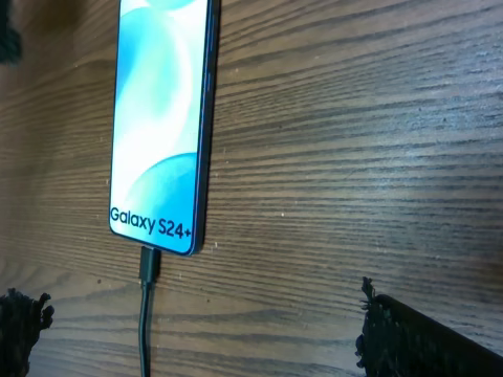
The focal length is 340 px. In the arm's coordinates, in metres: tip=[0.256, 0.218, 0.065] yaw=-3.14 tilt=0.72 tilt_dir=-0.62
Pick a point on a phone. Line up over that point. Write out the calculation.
Phone: at (169, 27)
Spot straight below the gripper: (303, 257)
Offset right in the image ≈ -0.076 m
Offset up in the image ≈ 0.121 m
Image right, in the arm's axes = (cos(yaw), sin(yaw)) = (cos(-3.14), sin(-3.14)) = (-1.000, -0.002)
Image up, in the arm's axes = (-sin(yaw), cos(yaw)) = (0.002, -1.000)
Move = offset right × image right + offset up × image up = -0.076 × (-1.000, -0.002) + 0.121 × (0.002, -1.000) = (0.076, -0.121) m
Goal = tip + move = (0.256, 0.218) + (0.076, -0.121) = (0.332, 0.097) m
Length of the move = √(0.076² + (-0.121)²) = 0.143 m
Lined up before moving (within 0.02 m)? 0.143 ≥ 0.02, so no
